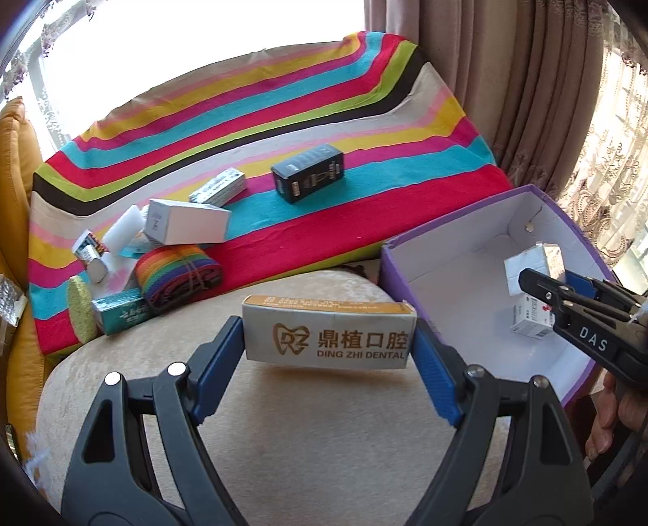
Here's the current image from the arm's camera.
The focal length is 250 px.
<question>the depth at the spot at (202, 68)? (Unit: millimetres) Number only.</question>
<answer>454</answer>
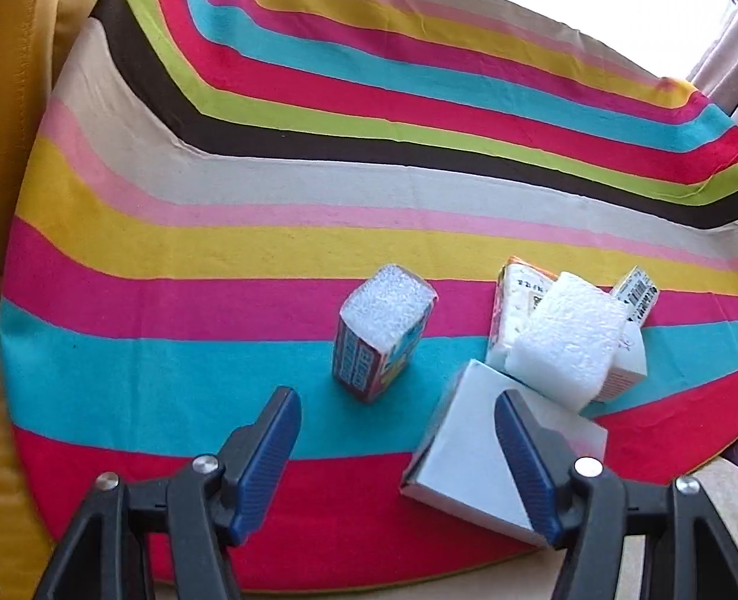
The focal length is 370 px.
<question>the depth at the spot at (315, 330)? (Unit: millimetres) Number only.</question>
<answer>198</answer>
